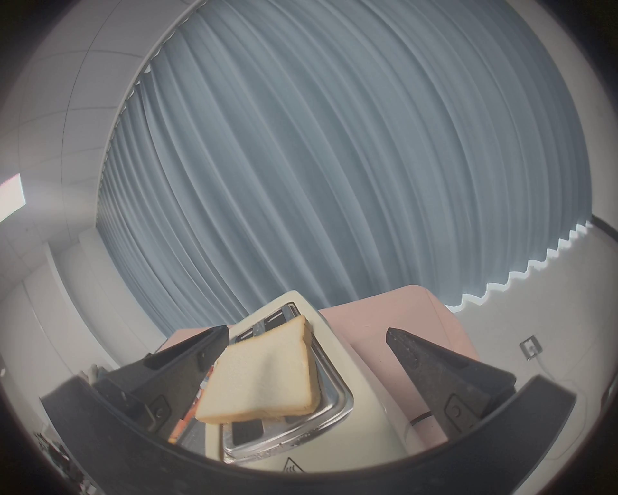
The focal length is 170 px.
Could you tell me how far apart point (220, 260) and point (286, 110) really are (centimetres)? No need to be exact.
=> 100 cm
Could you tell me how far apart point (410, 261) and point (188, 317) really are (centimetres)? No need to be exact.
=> 238 cm
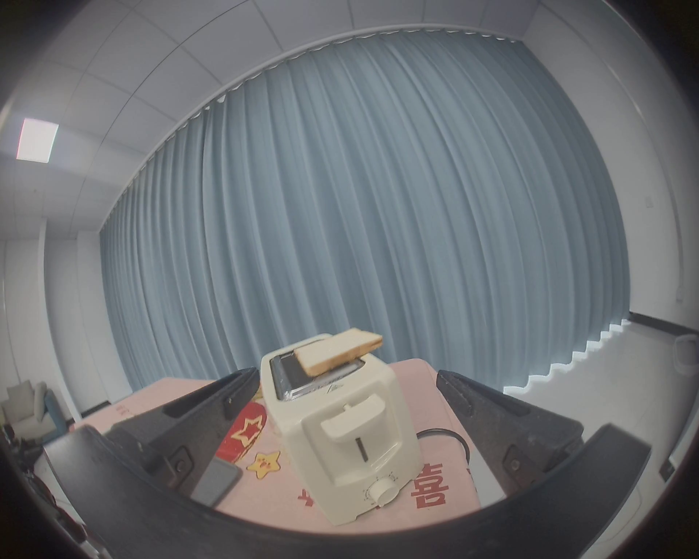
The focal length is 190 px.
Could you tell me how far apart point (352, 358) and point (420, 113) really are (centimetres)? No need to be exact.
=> 130 cm
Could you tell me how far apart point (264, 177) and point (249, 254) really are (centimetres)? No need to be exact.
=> 49 cm
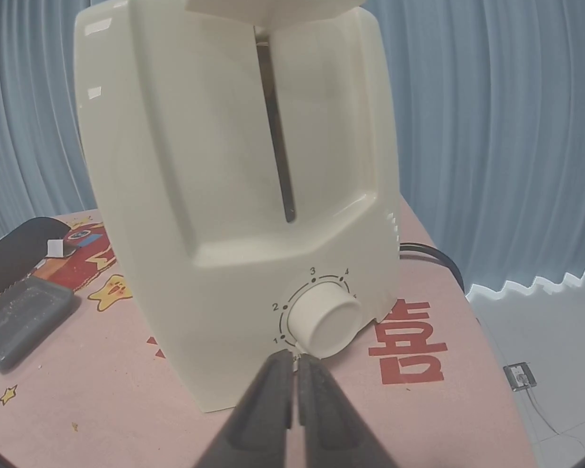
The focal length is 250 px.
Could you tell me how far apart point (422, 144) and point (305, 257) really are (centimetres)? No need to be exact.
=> 93 cm
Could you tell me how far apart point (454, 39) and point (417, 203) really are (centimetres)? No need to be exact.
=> 64 cm
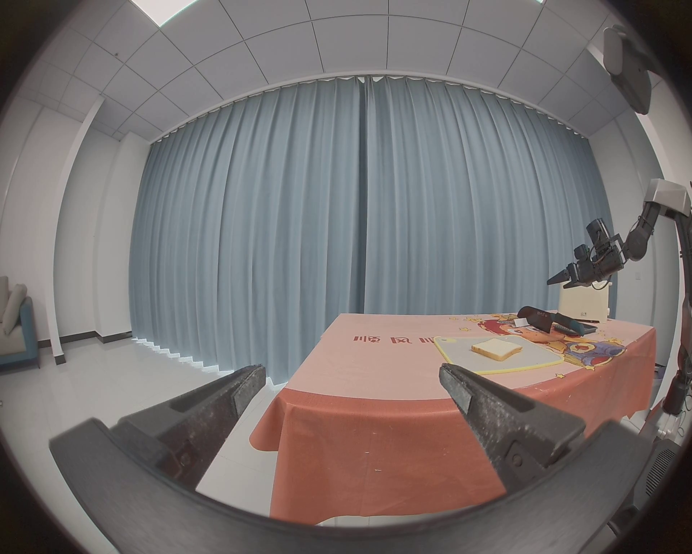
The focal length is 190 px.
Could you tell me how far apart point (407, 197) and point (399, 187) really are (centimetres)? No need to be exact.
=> 9 cm
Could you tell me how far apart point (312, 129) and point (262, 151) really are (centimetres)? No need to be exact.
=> 47 cm
